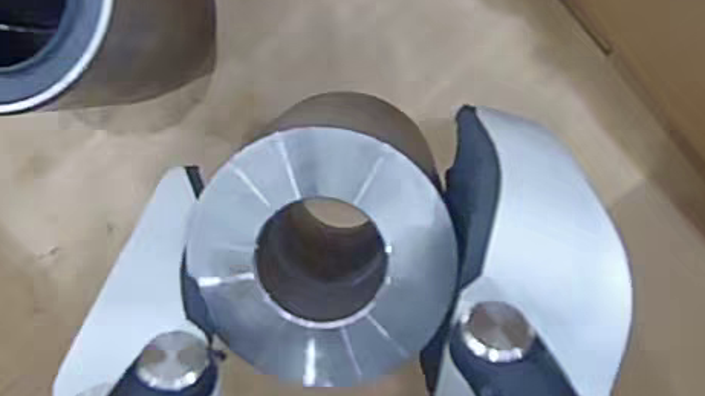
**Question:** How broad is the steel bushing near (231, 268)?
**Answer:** 3.6cm

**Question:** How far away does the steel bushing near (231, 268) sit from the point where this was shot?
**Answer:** 9.8cm

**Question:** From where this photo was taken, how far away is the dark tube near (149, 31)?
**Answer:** 15.6cm

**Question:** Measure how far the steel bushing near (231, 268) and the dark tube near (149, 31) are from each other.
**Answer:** 7.8cm

